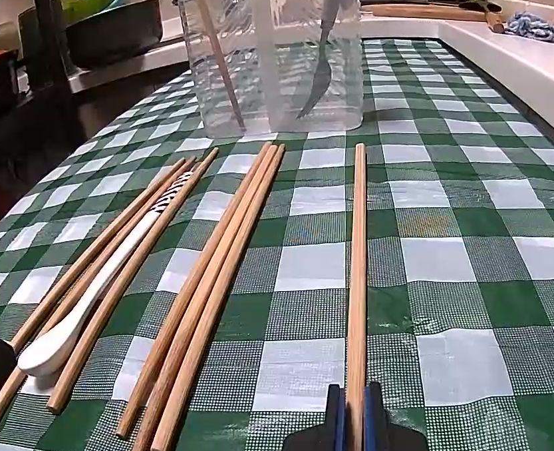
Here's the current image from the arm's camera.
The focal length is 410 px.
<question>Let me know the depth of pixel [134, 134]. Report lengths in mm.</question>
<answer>429 mm</answer>
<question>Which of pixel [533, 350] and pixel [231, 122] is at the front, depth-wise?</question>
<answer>pixel [533, 350]</answer>
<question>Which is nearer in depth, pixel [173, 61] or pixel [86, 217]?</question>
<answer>pixel [86, 217]</answer>
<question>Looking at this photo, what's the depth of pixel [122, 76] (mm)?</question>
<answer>823 mm</answer>
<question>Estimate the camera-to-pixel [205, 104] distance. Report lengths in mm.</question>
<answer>351 mm</answer>
